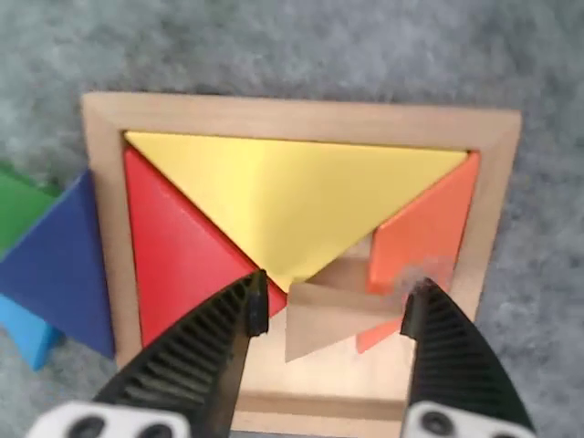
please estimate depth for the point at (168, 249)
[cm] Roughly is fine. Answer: Maybe 15 cm.
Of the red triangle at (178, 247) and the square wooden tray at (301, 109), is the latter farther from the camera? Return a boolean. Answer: false
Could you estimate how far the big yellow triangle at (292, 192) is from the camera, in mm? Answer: The big yellow triangle at (292, 192) sits about 136 mm away.
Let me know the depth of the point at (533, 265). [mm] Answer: That's 142 mm.
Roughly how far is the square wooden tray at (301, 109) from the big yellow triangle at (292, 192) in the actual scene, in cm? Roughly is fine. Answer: About 3 cm.
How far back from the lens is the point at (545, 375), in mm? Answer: Approximately 158 mm.
